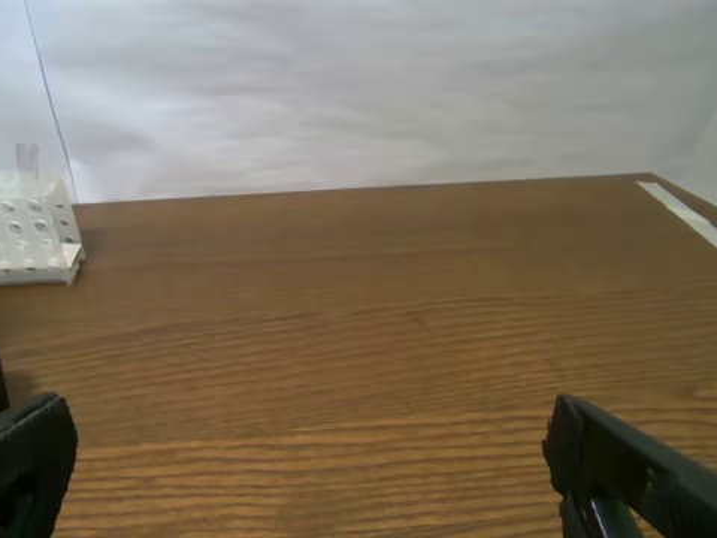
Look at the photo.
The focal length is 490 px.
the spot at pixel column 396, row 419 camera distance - 32.3 centimeters
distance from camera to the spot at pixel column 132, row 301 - 41.5 centimeters
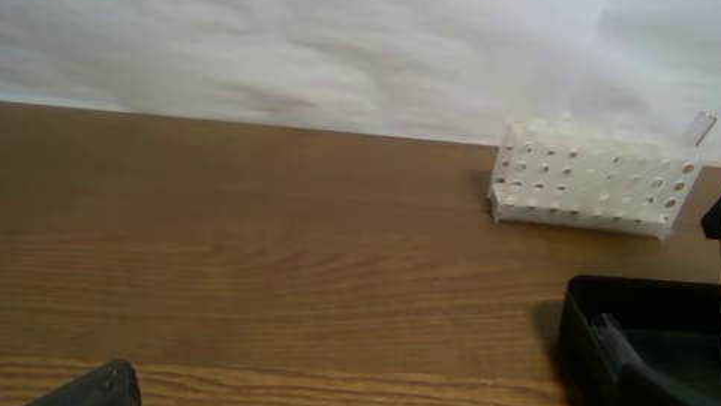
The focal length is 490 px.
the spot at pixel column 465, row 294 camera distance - 37.8 centimeters
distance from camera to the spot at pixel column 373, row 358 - 31.4 centimeters
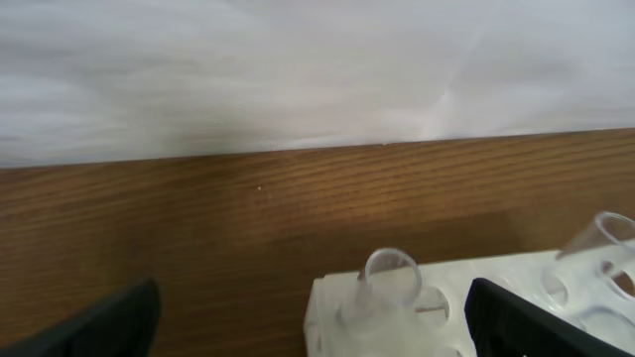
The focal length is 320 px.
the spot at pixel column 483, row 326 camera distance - 8.6 centimeters
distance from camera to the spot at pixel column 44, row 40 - 18.5 centimeters
